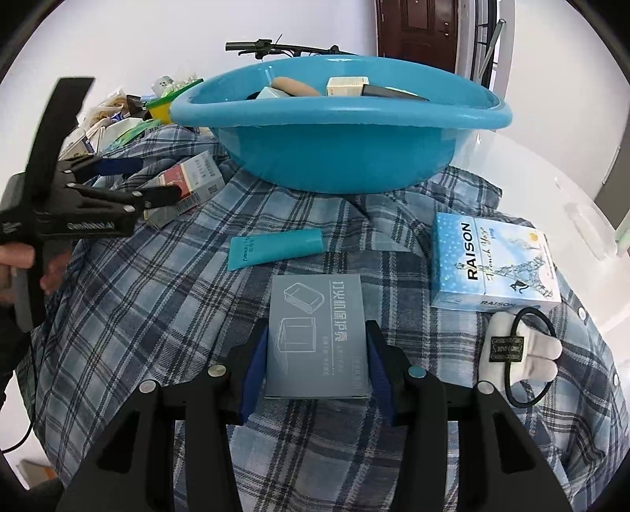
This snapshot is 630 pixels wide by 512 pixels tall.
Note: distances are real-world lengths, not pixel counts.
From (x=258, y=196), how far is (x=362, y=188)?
9.8 cm

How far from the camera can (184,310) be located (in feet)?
0.478

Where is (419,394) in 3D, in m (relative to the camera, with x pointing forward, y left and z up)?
(0.063, -0.033, -0.041)

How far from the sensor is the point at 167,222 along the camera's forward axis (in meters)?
0.209

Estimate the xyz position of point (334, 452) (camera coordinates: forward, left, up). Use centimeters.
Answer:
(9.4, -1.0, -9.4)

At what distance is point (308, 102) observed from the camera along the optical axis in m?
0.093

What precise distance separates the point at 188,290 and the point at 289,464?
138 mm

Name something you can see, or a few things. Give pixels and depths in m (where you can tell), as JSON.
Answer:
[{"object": "light blue RAISON box", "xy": [492, 268], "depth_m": 0.108}, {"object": "grey flat box", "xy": [317, 335], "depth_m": 0.108}, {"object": "white plush hair tie", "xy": [524, 351]}, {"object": "teal tube", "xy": [276, 248], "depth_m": 0.163}, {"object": "blue basin", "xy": [339, 154], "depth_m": 0.140}, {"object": "plaid shirt", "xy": [158, 299], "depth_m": 0.162}]

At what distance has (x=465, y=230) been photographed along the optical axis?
12.3 cm

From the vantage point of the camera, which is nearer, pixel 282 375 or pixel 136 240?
pixel 282 375

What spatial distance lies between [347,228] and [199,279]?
0.377 feet

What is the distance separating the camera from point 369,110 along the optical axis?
89mm

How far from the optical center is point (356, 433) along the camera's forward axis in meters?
0.098

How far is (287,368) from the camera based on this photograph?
0.330 feet

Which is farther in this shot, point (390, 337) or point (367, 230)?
point (367, 230)

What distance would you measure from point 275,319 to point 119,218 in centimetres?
12.2

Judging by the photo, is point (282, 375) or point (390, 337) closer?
point (282, 375)

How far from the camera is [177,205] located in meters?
0.204
